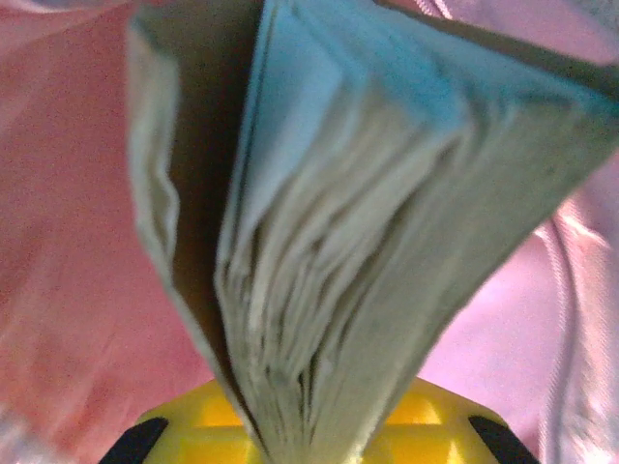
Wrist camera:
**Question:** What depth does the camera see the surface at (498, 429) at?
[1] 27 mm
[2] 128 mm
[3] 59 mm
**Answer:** 3

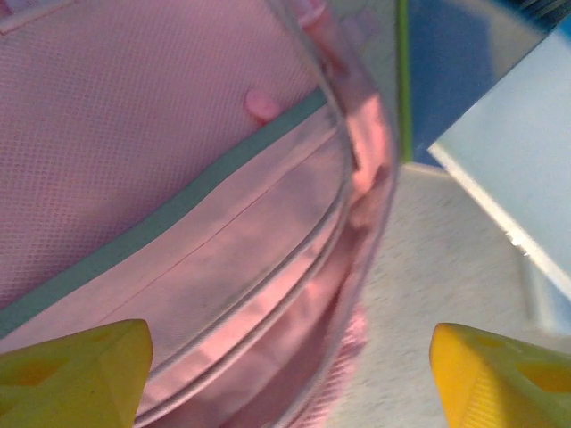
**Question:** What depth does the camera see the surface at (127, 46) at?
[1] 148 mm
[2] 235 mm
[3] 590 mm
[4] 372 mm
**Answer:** 1

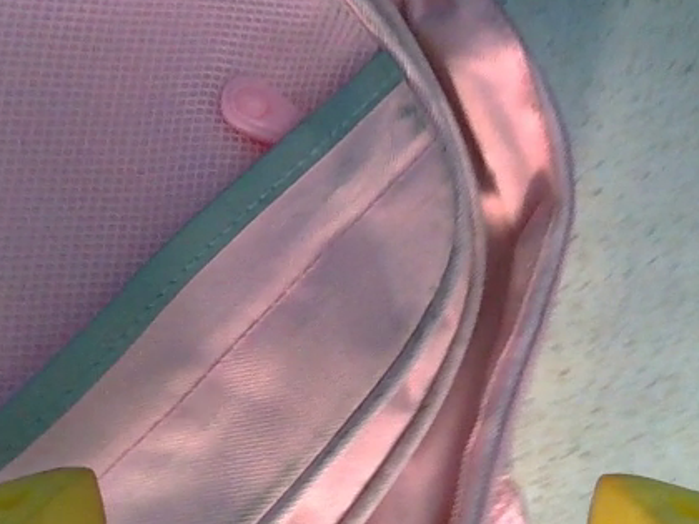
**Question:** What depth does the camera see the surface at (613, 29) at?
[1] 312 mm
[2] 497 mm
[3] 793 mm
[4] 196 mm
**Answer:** 1

